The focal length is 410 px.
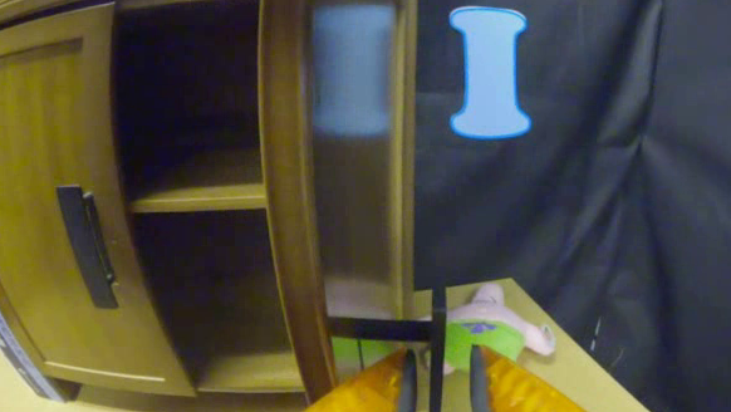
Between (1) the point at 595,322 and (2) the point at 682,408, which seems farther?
(1) the point at 595,322

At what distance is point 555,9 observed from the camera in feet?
2.32

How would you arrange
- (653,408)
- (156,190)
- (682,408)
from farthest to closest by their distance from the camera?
(653,408) > (682,408) > (156,190)

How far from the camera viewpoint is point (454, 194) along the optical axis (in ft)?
2.76

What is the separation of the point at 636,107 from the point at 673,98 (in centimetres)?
10.1

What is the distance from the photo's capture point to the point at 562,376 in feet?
1.75

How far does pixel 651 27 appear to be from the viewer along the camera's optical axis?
0.69 m

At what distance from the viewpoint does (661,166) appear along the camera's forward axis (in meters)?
0.76

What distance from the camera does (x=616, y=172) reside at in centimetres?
84.2

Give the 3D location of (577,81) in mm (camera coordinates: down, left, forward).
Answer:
(-312, -456, 756)

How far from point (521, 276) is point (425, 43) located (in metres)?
0.67

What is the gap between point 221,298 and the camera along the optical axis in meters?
0.66

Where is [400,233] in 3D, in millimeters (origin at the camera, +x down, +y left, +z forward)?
(30, -33, 395)

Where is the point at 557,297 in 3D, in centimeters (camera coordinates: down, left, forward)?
(28.9, -50.9, 98.2)

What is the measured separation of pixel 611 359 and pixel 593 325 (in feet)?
0.48

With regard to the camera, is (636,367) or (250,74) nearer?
(250,74)

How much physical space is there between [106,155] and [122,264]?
128 mm

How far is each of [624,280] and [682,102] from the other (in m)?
0.58

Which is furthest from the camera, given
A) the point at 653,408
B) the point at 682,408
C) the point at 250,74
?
the point at 653,408

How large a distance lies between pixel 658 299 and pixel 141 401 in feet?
3.85

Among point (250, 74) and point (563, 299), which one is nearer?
point (250, 74)

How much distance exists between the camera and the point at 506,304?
2.539ft

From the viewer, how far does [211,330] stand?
1.875 feet
